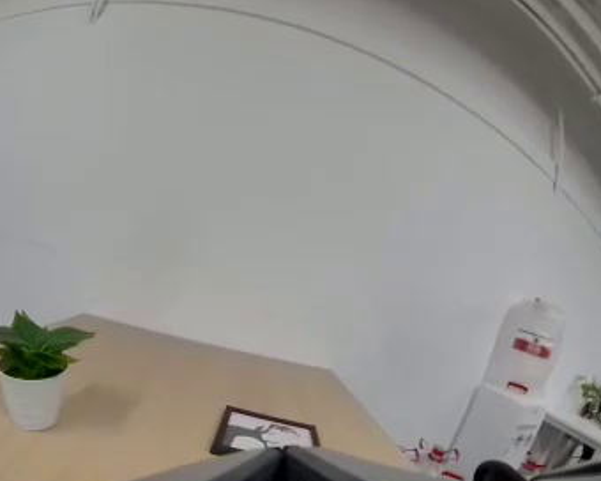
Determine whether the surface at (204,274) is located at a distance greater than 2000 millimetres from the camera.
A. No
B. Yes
A
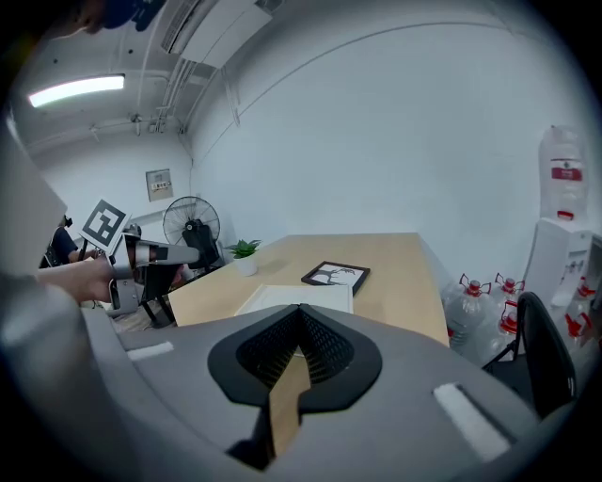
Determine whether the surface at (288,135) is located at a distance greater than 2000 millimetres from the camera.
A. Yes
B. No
B
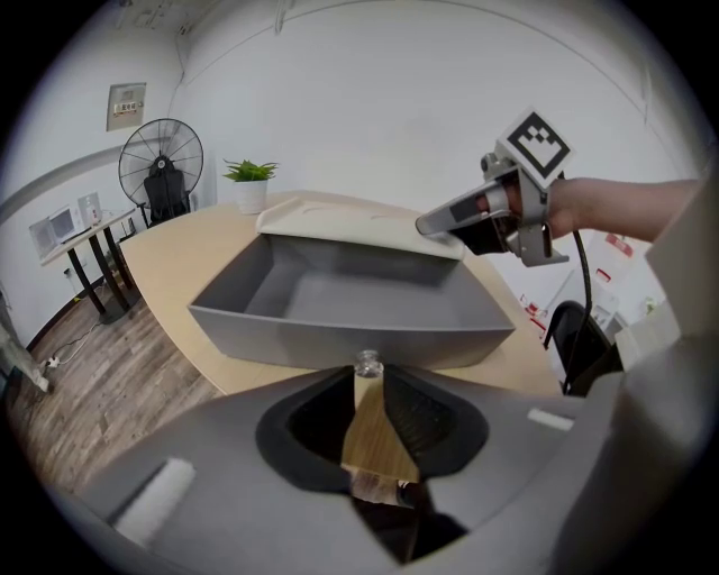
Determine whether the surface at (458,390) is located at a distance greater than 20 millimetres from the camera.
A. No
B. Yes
B
